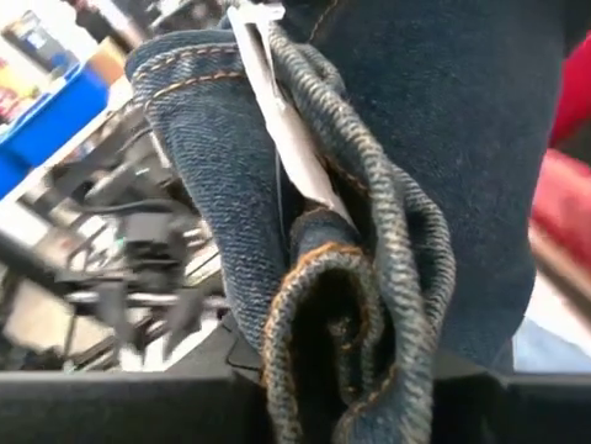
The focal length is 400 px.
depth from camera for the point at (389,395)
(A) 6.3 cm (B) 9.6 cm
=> (A)
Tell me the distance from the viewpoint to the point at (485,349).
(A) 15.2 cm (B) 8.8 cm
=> (A)
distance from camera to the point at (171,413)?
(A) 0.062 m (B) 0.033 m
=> (B)
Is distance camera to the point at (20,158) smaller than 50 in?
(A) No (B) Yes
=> (A)
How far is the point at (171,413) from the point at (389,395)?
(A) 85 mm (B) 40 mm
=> (B)
